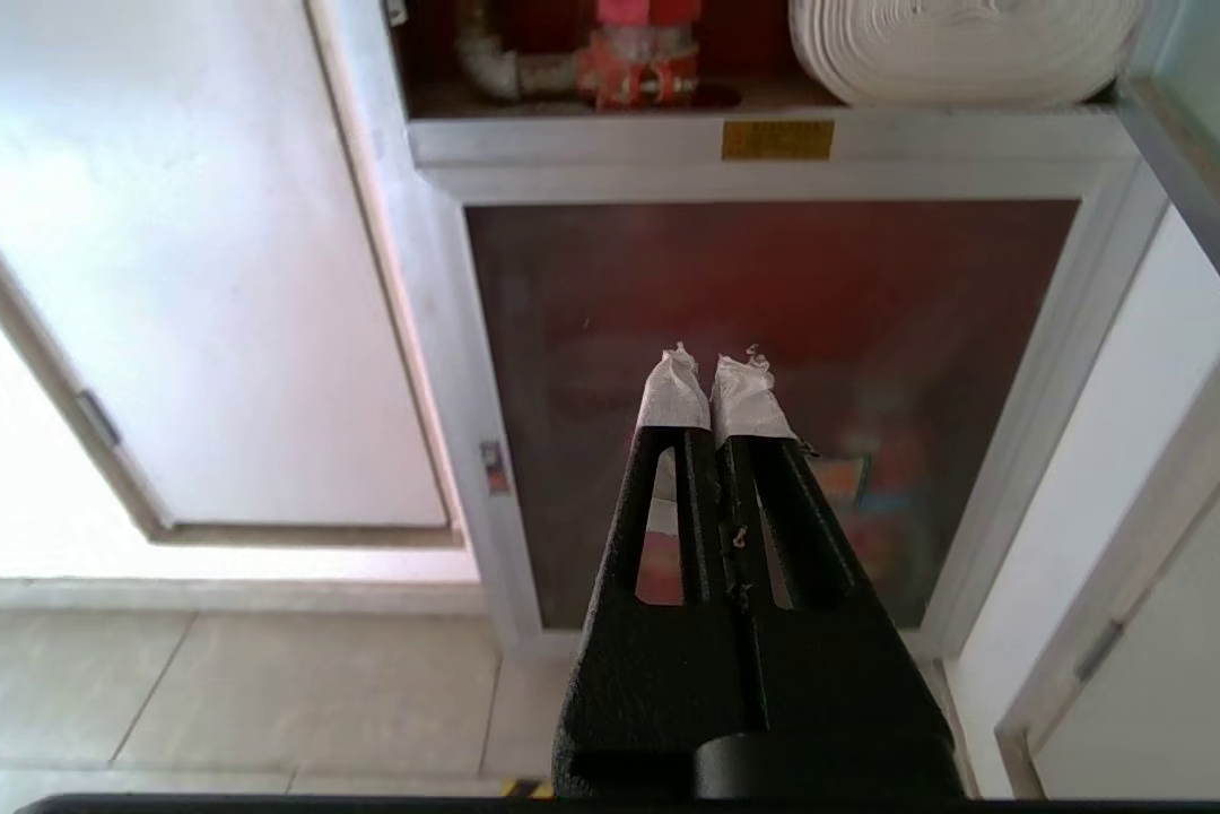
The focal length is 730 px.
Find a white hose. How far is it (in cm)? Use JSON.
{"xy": [895, 52], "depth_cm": 58.8}
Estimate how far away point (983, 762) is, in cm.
99.2
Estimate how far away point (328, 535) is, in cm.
127.3
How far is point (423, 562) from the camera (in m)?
1.28
